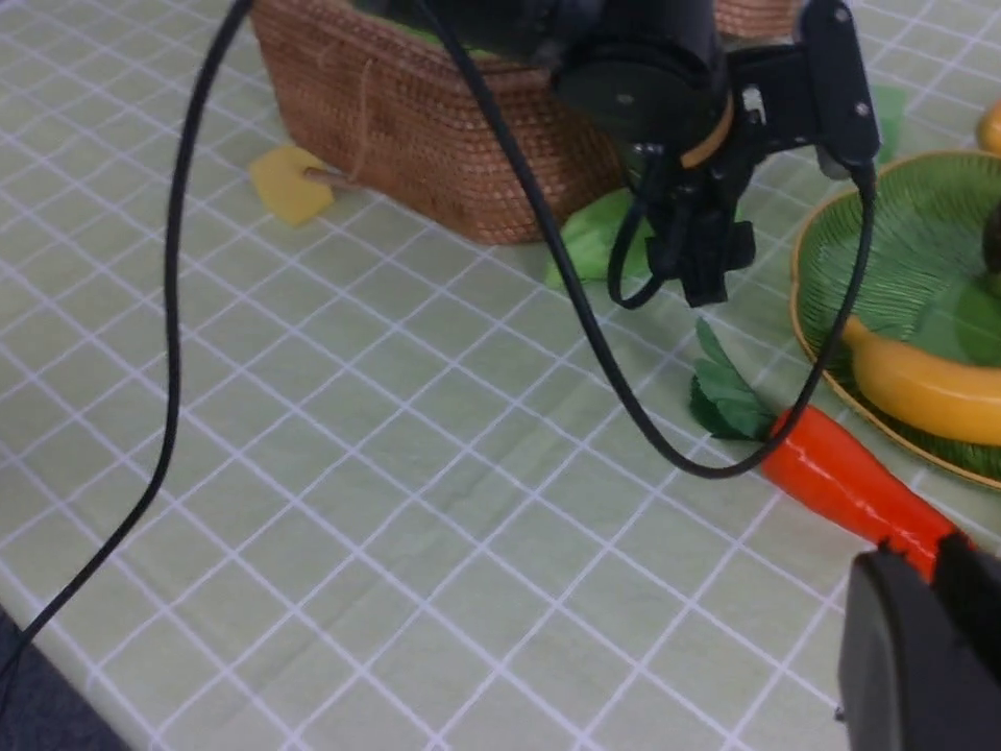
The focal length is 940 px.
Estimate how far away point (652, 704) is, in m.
0.411
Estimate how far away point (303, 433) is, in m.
0.524
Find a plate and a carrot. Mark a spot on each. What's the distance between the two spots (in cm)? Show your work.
Plate: at (928, 306), depth ≈ 54.8 cm
Carrot: at (822, 467), depth ≈ 44.7 cm
Gap across the image ≈ 12.4 cm
Depth gap = 54.8 − 44.7 = 10.1 cm
Total distance = √(gap across the image² + depth gap²) = √(12.4² + 10.1²) = 16.0 cm
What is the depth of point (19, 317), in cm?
60.6
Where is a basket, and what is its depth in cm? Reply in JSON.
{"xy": [376, 107], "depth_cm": 57.5}
